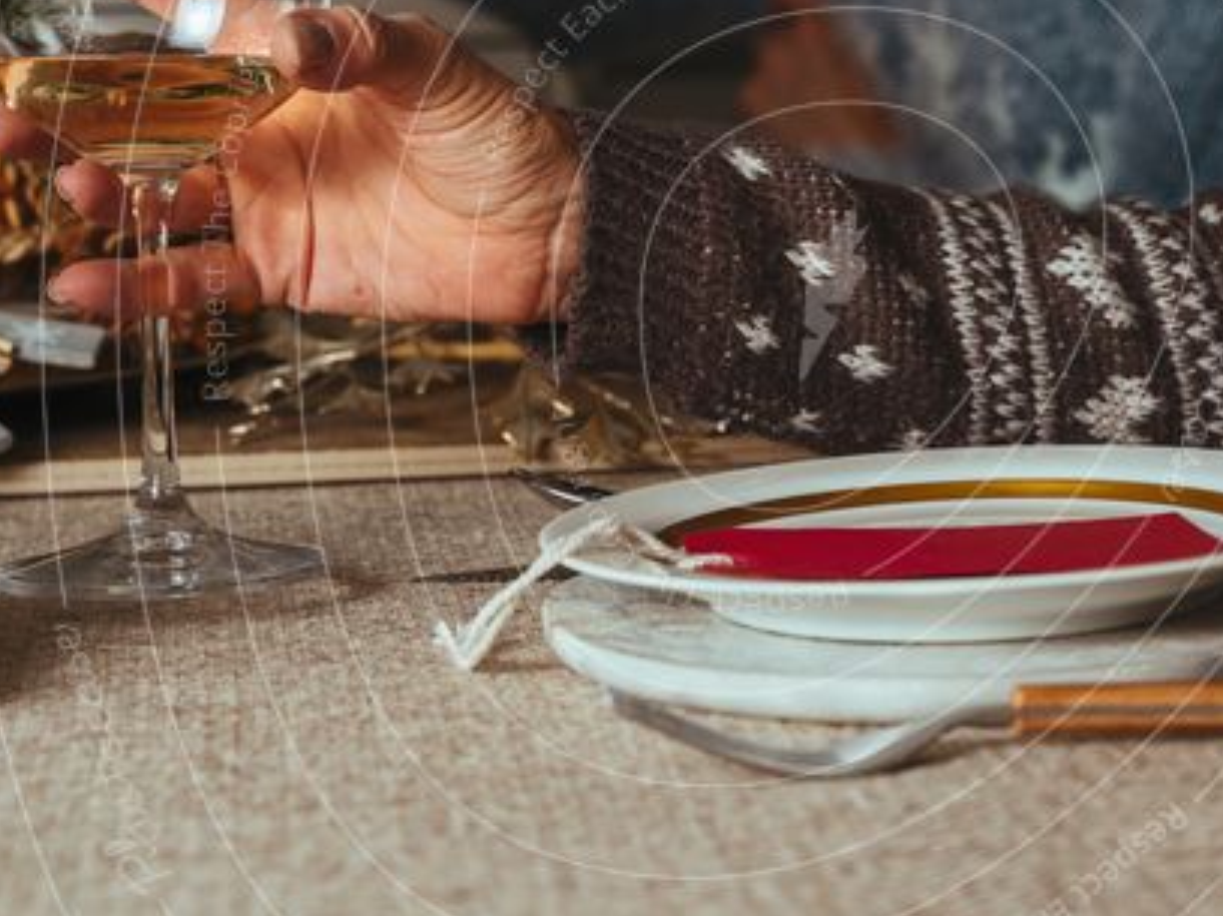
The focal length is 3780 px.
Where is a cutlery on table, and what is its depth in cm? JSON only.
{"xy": [1071, 722], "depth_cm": 81.6}
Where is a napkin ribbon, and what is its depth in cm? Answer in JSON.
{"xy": [548, 560], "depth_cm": 89.6}
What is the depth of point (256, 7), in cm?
96.1
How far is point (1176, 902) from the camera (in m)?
0.75
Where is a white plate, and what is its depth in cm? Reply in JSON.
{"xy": [948, 671], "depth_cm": 83.2}
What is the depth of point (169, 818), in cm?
79.5
